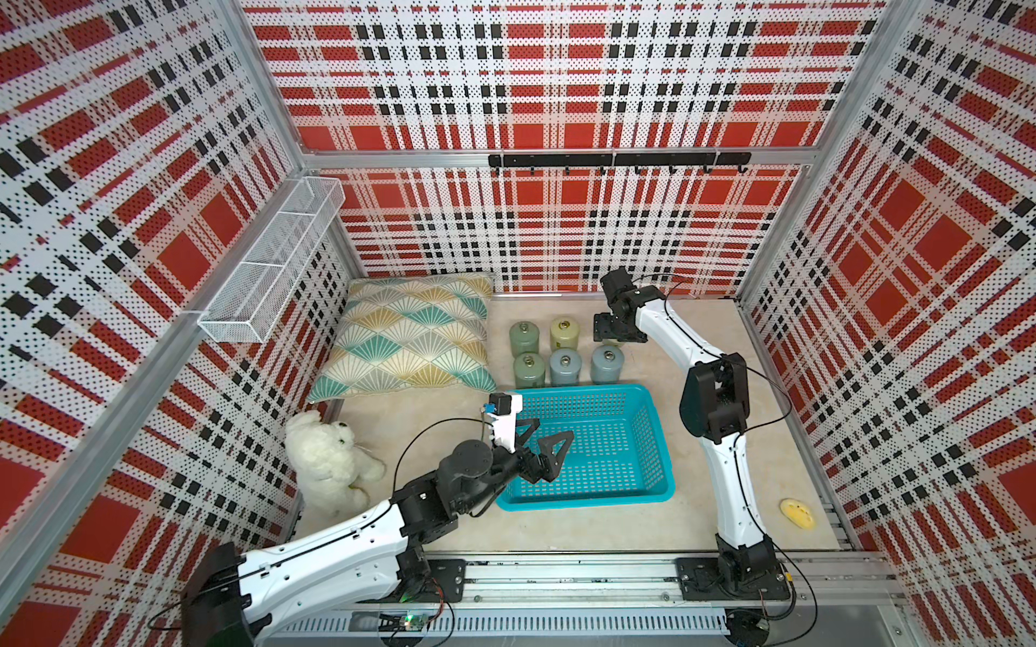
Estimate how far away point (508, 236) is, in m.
1.13
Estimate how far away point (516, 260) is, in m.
1.20
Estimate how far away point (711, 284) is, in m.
1.25
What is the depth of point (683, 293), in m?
1.27
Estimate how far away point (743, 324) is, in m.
1.17
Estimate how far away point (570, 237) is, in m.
1.14
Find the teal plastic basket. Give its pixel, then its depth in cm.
(615, 454), 91.2 cm
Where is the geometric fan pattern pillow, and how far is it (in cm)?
(422, 332), 93.6 cm
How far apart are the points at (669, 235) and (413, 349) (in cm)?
76.7
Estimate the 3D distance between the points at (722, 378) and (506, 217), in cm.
69.7
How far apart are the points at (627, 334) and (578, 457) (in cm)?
30.7
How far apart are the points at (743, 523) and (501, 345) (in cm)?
71.0
